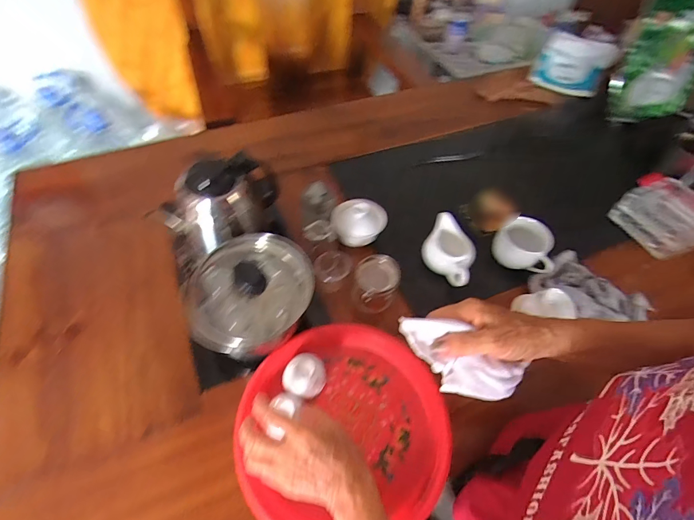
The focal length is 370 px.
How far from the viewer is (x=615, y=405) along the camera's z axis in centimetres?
28.0

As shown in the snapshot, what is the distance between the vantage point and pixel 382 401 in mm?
493

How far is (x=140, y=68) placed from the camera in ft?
4.528

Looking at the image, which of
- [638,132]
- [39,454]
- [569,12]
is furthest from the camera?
[569,12]

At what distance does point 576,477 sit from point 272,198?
0.556m

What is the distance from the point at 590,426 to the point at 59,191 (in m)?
0.823

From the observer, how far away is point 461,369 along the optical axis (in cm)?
36.1

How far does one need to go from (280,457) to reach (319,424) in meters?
0.048

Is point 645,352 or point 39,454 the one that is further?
point 39,454

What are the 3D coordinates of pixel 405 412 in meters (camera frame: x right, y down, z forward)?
(0.078, 0.202, 0.488)

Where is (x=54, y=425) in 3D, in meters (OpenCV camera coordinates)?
(-0.367, 0.208, 0.462)

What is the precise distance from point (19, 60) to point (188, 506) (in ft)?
5.326

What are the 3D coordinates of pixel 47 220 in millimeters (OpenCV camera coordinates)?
(-495, -66, 608)

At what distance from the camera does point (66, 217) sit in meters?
0.606

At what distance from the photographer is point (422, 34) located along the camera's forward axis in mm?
1468

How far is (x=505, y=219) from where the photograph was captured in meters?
0.718

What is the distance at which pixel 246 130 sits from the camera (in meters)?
0.784

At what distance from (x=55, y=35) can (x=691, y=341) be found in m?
1.817

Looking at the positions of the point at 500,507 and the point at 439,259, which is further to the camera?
the point at 439,259

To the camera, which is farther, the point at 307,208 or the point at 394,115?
the point at 394,115

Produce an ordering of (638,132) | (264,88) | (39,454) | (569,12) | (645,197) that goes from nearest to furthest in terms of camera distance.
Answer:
1. (39,454)
2. (645,197)
3. (638,132)
4. (264,88)
5. (569,12)

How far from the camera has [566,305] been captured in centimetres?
53.1

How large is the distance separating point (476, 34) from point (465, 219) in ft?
3.454
